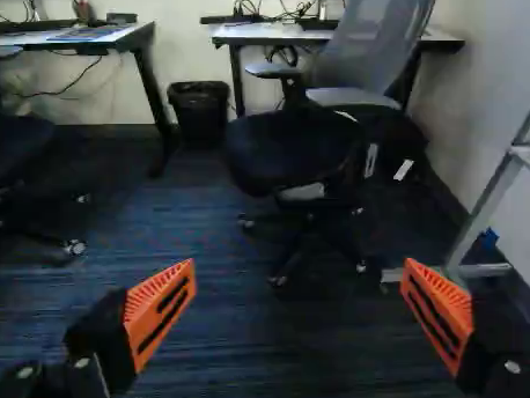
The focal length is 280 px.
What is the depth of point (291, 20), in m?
1.659
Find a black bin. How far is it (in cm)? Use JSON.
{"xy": [198, 112], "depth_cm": 183.0}
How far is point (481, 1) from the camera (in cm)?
128.7
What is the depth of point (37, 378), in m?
0.098
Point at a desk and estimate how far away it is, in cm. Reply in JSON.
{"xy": [250, 32], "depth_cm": 136.4}
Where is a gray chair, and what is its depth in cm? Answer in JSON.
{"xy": [373, 26], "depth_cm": 86.5}
